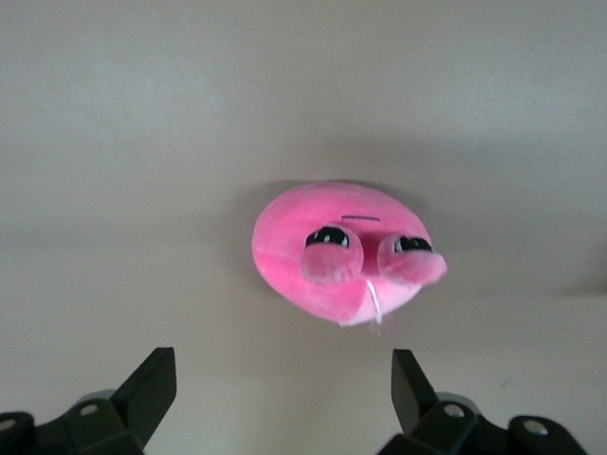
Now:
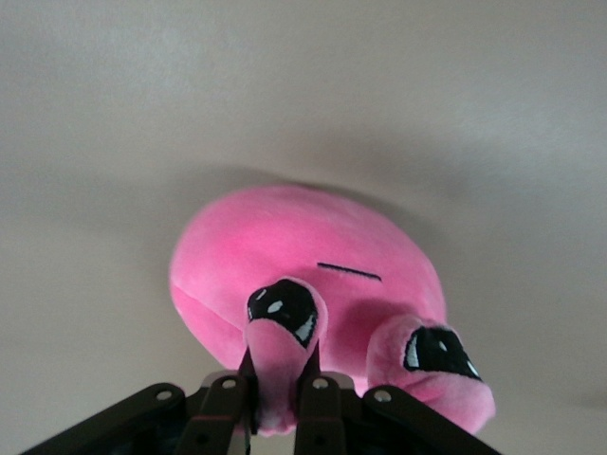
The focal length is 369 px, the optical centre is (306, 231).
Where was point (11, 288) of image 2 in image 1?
[135, 291]
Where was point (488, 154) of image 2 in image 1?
[438, 126]
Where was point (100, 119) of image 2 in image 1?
[178, 162]
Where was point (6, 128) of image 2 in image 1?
[120, 181]
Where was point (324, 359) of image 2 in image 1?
[356, 260]
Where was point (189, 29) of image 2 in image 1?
[225, 92]
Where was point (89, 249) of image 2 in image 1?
[183, 252]
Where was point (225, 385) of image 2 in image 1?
on the gripper
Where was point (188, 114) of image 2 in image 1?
[234, 145]
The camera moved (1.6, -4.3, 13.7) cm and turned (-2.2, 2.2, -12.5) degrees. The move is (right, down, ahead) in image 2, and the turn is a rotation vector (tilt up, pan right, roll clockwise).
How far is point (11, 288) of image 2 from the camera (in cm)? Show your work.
Match in image 1: (135, 291)
Lens distortion: small
Without the rotation = (135, 291) rotated by (2.2, -2.2, 12.5) degrees = (111, 237)
Shift in x = 111 - 11 = 100 px
Pixels from centre = 111 - 306 = -195 px
Depth = (focal length * move right - pixels from centre * move ahead) / shift = (369 * 1.6 - (-195) * 13.7) / 100 = (590.4 - (-2671.5)) / 100 = 3261.9 / 100 = 32.6 cm
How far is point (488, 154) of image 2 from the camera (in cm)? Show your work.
Match in image 1: (438, 126)
Lens distortion: small
Without the rotation = (438, 126) rotated by (2.2, -2.2, 12.5) degrees = (445, 142)
Shift in x = 445 - 488 = -43 px
Pixels from centre = 445 - 306 = 139 px
Depth = (focal length * move right - pixels from centre * move ahead) / shift = (369 * 1.6 - 139 * 13.7) / (-43) = (590.4 - 1904.3) / (-43) = -1313.9 / (-43) = 30.6 cm
